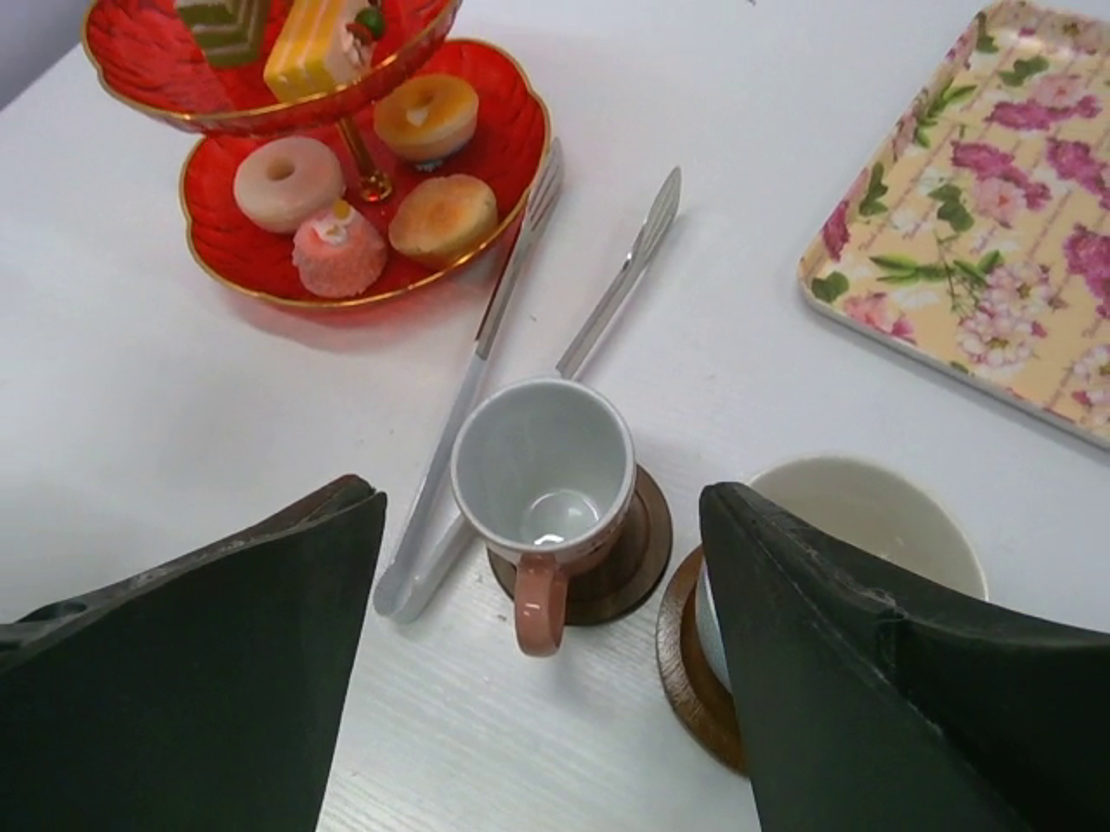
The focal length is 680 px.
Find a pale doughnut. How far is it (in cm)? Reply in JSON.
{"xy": [290, 177], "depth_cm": 42.4}
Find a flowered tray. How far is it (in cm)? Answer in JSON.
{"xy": [961, 252], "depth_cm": 37.8}
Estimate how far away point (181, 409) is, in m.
0.392
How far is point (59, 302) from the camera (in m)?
0.443
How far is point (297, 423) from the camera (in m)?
0.379
